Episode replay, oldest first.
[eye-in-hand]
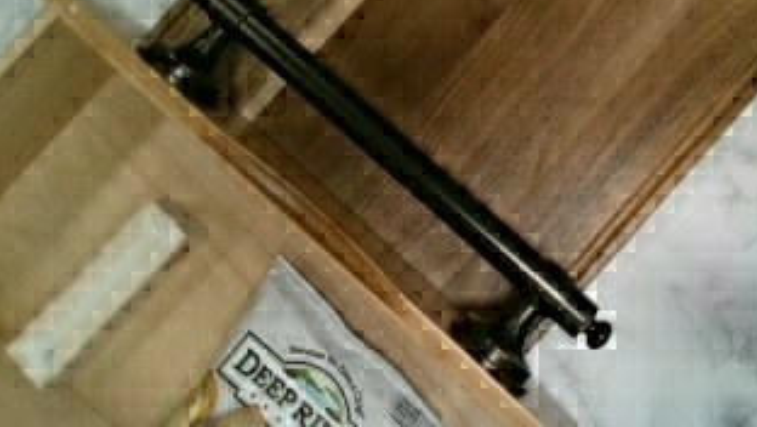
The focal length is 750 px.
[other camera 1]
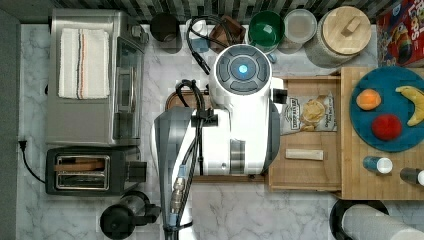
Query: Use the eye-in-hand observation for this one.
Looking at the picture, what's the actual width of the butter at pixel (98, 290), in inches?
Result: 1.1 inches
